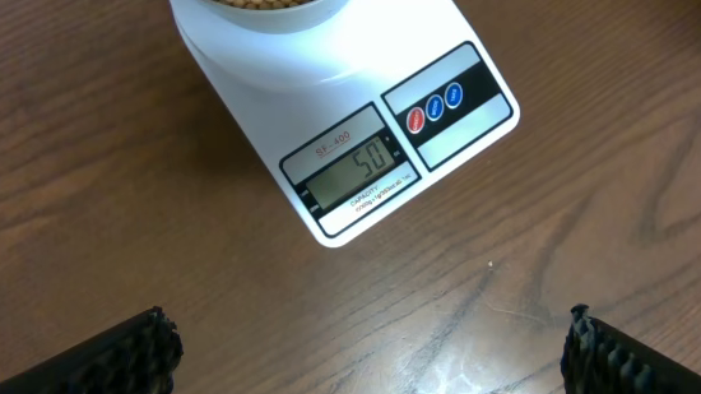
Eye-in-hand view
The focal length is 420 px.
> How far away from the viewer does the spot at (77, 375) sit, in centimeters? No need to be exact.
7cm
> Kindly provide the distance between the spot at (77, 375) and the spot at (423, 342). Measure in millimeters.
216mm
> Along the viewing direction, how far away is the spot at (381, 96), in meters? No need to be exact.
0.25m
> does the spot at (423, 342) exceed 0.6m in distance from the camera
Nope
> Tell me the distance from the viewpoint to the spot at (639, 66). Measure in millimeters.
275mm
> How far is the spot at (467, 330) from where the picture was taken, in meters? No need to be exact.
0.26m
